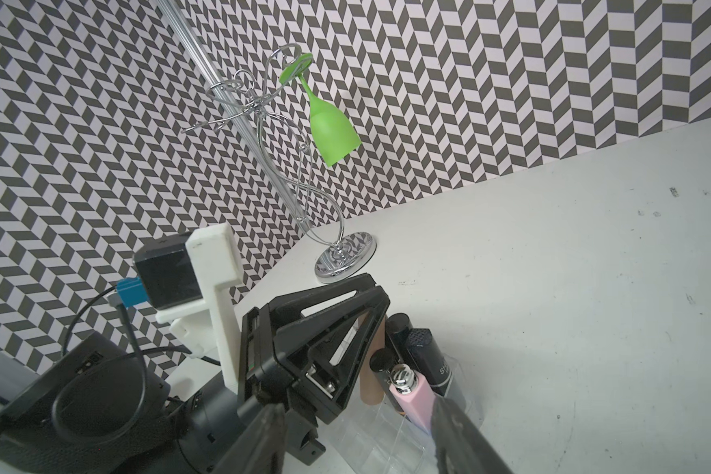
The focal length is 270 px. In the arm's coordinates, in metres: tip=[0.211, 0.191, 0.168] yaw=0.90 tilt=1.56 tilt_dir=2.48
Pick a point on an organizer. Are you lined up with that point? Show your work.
Organizer: at (374, 461)
Where the gripper would land if it went straight down: below the image
Offset right in the image ≈ -0.058 m
Offset up in the image ≈ 0.076 m
Image right, in the arm's axes = (cos(yaw), sin(yaw)) = (cos(0.90), sin(0.90)) = (0.622, 0.783)
Image up, in the arm's axes = (-sin(yaw), cos(yaw)) = (-0.783, 0.622)
Move = offset right · image right + offset up · image up = -0.058 · (0.622, 0.783) + 0.076 · (-0.783, 0.622) = (-0.096, 0.002) m
Target = tip + move = (0.211, 0.191) + (-0.096, 0.002) = (0.115, 0.193) m
Length of the move = √((-0.096)² + 0.002²) = 0.096 m
Lined up (within 0.02 m)? 0.096 ≥ 0.02, so no
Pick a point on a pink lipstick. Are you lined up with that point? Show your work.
Pink lipstick: at (412, 401)
Where the gripper would land if it went straight down: below the image
Offset right in the image ≈ 0.005 m
Offset up in the image ≈ 0.056 m
Image right, in the arm's axes = (cos(yaw), sin(yaw)) = (cos(0.90), sin(0.90)) = (0.622, 0.783)
Image up, in the arm's axes = (-sin(yaw), cos(yaw)) = (-0.783, 0.622)
Move = offset right · image right + offset up · image up = 0.005 · (0.622, 0.783) + 0.056 · (-0.783, 0.622) = (-0.041, 0.039) m
Target = tip + move = (0.211, 0.191) + (-0.041, 0.039) = (0.170, 0.230) m
Length of the move = √((-0.041)² + 0.039²) = 0.057 m
Lined up (within 0.02 m)? 0.057 ≥ 0.02, so no
